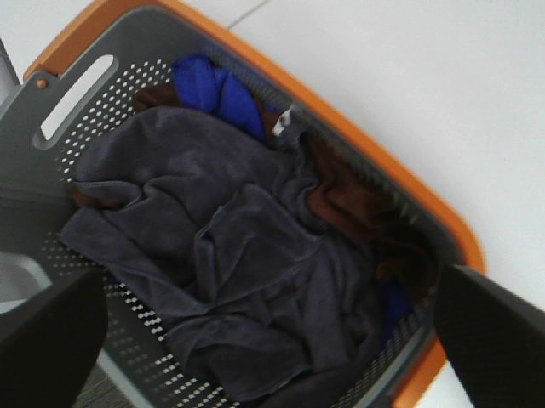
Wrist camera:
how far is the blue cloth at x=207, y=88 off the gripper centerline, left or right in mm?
left: 58
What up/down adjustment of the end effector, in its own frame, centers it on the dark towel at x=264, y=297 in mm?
down: 179
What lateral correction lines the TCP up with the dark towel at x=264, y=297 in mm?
left: 3
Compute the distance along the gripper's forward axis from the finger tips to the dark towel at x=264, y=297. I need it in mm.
247
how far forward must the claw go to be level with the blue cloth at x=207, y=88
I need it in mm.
324
